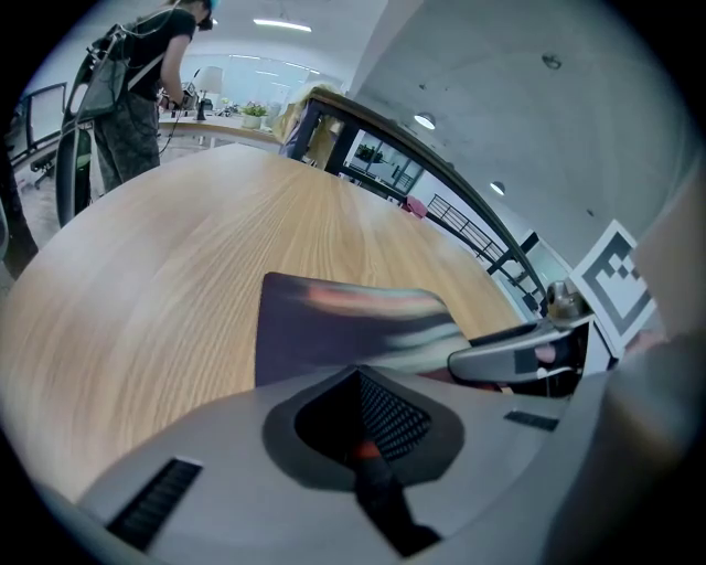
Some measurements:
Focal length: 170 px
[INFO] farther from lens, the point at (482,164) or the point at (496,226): The point at (482,164)
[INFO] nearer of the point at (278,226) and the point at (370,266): The point at (278,226)
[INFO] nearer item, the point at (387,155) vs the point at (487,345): The point at (487,345)
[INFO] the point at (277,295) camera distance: 12.8 centimetres
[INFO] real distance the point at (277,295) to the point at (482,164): 655.9 centimetres
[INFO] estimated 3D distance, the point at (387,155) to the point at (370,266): 680.2 centimetres
